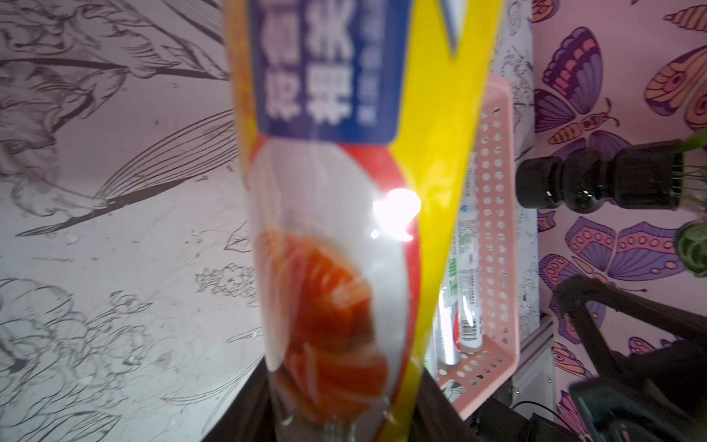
[request] whats closer to the camera pixel 206,277 or pixel 450,319
[reply] pixel 206,277
[request] whats closer to the camera pixel 445,309 or pixel 623,365
[reply] pixel 623,365
[request] whats closer to the camera pixel 201,121 or pixel 481,304
[reply] pixel 201,121
[request] Range to pixel 189,72 (mm)? Roughly is fine. Say it as you would aloud.
[reply] one hundred ninety-four millimetres
[request] I need the actual distance from pixel 481,304 to pixel 445,309, not the on-screen one. In mm, please. Roughly is fine. Say it as you would aloud.
[reply] seventy-two millimetres
[request] how far is pixel 623,365 from pixel 201,121 in real life
In mm, please. Roughly is fine. Say it as you would aloud.
[reply] three hundred three millimetres
